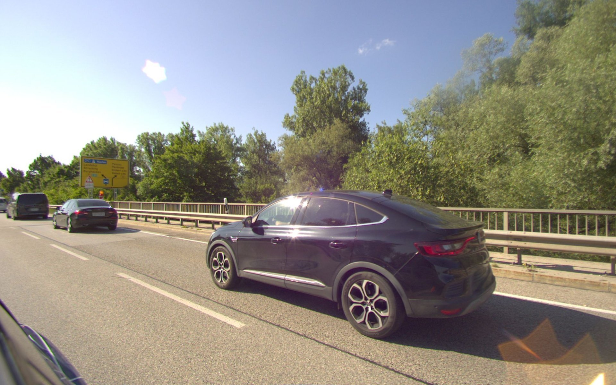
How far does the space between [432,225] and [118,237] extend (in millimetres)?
12208

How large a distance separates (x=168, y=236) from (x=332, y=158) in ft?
93.2

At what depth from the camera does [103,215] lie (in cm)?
1357

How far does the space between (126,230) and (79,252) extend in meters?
6.15

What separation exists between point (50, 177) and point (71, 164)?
3.65 metres

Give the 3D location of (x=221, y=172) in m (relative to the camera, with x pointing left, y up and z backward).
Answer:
(8.16, 1.88, -32.10)

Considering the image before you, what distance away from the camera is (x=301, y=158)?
3802 centimetres

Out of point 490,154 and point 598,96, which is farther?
point 490,154

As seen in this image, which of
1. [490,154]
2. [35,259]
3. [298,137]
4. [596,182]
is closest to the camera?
[35,259]

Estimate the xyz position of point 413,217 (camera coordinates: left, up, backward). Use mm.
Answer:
(-1120, -261, -3262)

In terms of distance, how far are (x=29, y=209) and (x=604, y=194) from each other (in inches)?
1203

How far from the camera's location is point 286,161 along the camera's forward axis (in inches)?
1485

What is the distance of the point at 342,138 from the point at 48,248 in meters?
32.2

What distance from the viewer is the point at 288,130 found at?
48.7m

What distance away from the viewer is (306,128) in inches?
1762

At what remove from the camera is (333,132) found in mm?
36859

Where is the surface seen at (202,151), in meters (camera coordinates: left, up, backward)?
(9.20, 3.53, -29.22)

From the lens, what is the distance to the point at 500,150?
43.0ft

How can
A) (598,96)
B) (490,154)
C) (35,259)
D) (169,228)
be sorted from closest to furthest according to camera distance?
(35,259) < (598,96) < (490,154) < (169,228)

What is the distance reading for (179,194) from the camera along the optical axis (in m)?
29.4

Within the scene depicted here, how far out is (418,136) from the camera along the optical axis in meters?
11.0

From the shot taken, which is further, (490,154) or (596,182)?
(490,154)

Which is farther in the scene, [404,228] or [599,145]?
[599,145]
